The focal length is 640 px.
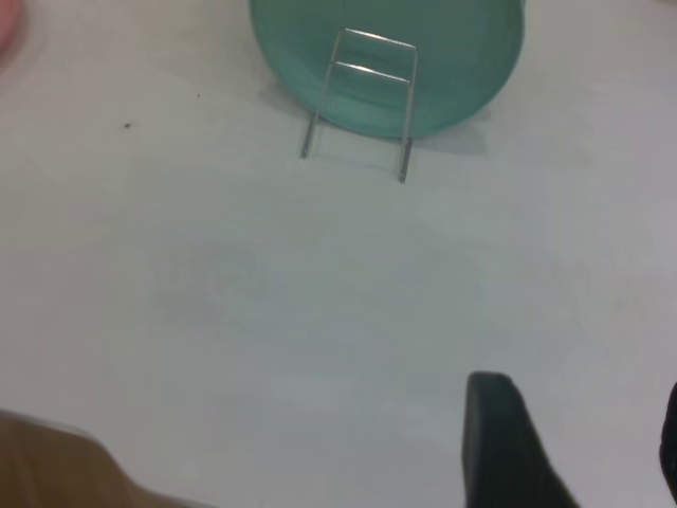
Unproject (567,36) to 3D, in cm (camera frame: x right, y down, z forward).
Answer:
(23.0, -21.9, 63.6)

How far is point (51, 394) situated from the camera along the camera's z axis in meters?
0.419

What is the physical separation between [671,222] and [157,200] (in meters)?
0.416

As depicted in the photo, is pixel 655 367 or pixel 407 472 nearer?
pixel 407 472

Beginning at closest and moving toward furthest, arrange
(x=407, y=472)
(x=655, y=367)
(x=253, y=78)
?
1. (x=407, y=472)
2. (x=655, y=367)
3. (x=253, y=78)

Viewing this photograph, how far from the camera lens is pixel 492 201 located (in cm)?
52.9

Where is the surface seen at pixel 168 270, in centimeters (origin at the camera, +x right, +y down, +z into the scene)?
(-12.0, 0.8, 47.0)

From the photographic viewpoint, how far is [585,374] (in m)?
0.462

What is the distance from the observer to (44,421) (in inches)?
16.17

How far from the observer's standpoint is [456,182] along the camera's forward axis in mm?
536

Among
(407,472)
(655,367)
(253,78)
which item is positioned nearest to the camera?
(407,472)

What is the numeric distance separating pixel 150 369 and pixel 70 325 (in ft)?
0.213

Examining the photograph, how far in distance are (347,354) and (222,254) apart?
0.393ft

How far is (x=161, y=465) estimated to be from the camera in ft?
1.326

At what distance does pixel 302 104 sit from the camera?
560mm

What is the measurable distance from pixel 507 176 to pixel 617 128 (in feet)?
0.408

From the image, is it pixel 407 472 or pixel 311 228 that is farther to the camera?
pixel 311 228

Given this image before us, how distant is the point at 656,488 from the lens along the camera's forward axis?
426 mm

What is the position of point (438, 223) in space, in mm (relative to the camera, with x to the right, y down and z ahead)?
(84, -28, 514)

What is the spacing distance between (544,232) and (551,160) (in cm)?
7.6

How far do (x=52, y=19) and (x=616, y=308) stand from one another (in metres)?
0.535

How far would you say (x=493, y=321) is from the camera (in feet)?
1.560

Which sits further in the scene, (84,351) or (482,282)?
(482,282)
